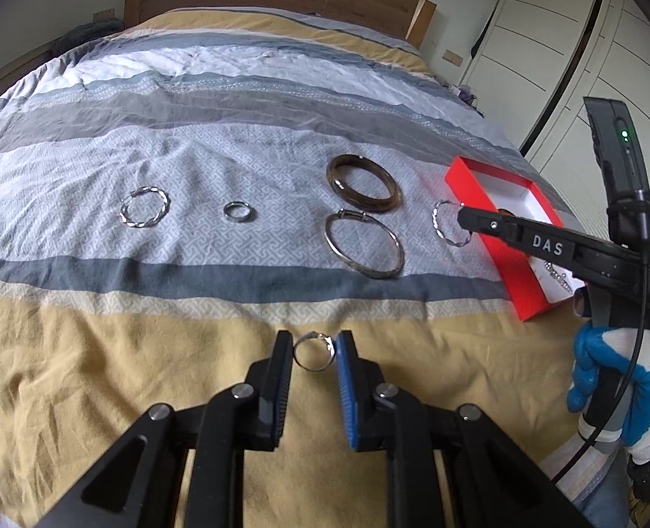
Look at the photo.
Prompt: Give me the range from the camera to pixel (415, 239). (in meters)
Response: 0.237

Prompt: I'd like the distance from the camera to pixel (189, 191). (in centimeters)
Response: 18.9

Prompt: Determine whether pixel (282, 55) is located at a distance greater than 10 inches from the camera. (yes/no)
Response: Yes

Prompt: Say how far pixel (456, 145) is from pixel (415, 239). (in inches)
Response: 12.6

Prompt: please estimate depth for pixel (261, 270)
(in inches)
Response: 6.6

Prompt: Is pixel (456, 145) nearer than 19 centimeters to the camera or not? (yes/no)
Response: No

